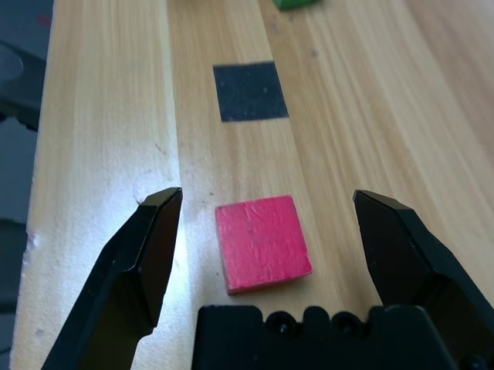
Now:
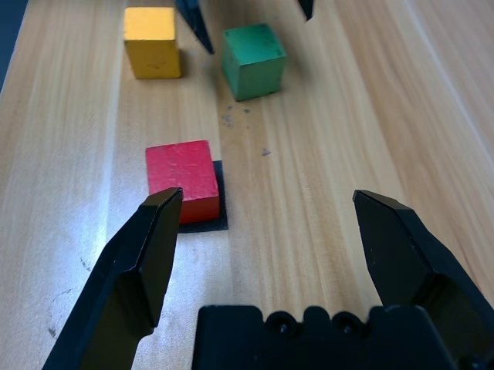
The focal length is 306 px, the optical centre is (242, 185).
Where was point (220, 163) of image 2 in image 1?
[273, 64]
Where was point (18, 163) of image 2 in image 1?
[85, 66]
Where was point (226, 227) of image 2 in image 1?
[287, 115]
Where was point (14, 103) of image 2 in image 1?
[72, 16]
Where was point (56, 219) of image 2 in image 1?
[129, 112]
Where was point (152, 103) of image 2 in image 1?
[201, 14]
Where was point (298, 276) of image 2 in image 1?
[360, 151]
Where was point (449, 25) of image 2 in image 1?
out of view
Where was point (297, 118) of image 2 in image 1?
[339, 23]
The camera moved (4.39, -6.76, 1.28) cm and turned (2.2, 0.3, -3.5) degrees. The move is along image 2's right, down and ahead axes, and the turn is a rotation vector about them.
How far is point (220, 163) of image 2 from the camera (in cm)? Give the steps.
Match in image 1: (273, 64)
Lens distortion: small
Without the rotation = (273, 64) rotated by (-2.2, -0.3, 3.5) degrees = (278, 79)
Parallax in y = 79 − 163 = -84 px
Pixels from centre = 79 − 185 = -106 px
Depth = (focal length × move down − pixels from centre × move ahead) / parallax = (306 × (-6.76) − (-106) × 1.28) / (-84) = (-2068.56 − (-135.68)) / (-84) = -1932.88 / (-84) = 23.0 cm
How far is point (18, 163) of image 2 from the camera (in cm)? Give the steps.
Match in image 1: (85, 66)
Lens distortion: small
Without the rotation = (85, 66) rotated by (-2.2, -0.3, 3.5) degrees = (92, 70)
Parallax in y = 70 − 163 = -93 px
Pixels from centre = 70 − 185 = -115 px
Depth = (focal length × move down − pixels from centre × move ahead) / parallax = (306 × (-6.76) − (-115) × 1.28) / (-93) = (-2068.56 − (-147.2)) / (-93) = -1921.36 / (-93) = 20.7 cm
